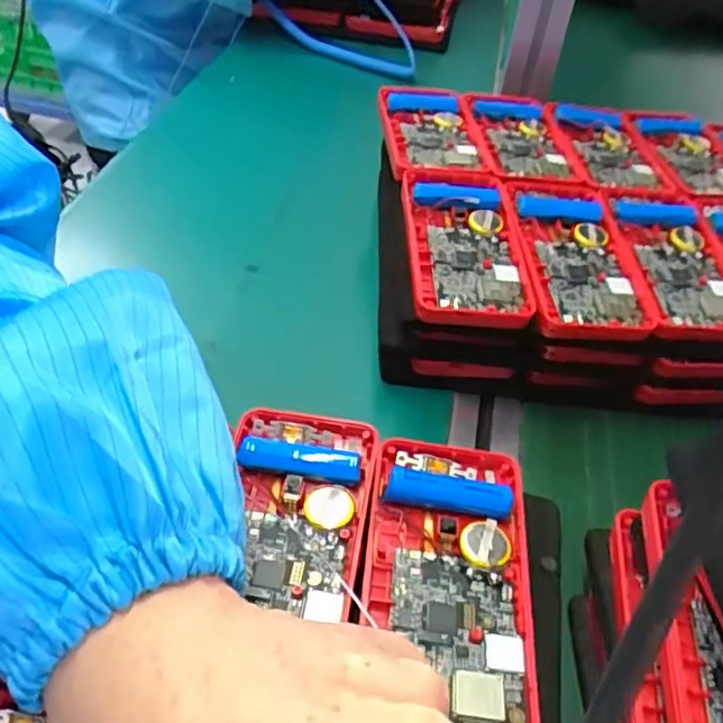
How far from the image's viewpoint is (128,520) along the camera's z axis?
169mm

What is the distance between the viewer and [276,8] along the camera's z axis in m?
0.76

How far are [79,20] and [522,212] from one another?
2.500 feet

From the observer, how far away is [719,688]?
21.9 centimetres

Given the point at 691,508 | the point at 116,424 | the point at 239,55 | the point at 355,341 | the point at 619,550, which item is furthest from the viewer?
the point at 355,341

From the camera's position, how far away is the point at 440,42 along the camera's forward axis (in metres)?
0.73

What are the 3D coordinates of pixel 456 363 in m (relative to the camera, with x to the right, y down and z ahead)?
(0.053, 0.001, 0.377)

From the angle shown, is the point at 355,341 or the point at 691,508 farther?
the point at 355,341

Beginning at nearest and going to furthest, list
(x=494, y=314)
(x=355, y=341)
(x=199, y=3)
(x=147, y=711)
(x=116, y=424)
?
(x=147, y=711) < (x=116, y=424) < (x=494, y=314) < (x=199, y=3) < (x=355, y=341)

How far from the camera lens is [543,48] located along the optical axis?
0.56 m

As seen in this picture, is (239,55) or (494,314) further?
(239,55)

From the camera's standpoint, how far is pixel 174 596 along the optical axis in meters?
0.17

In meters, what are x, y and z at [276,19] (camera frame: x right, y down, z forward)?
(-0.099, -0.400, 0.785)

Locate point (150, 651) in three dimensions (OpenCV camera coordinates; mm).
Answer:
(-49, 67, 155)

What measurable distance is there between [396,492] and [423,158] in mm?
243

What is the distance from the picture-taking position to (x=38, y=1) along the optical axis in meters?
0.94

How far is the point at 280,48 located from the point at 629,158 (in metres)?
0.49

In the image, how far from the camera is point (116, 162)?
1006mm

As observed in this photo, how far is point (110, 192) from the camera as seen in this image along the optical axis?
1077 mm

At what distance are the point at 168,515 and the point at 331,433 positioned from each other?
0.13 metres

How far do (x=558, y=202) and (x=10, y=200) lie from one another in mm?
291

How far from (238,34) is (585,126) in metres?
0.47

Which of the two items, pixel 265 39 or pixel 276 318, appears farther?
pixel 276 318
